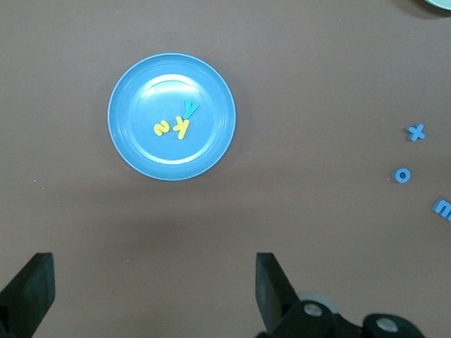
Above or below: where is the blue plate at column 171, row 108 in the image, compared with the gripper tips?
above

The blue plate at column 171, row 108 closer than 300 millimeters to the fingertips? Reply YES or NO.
NO

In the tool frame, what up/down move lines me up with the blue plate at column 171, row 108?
63 millimeters up

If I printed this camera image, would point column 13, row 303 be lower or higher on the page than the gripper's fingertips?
lower

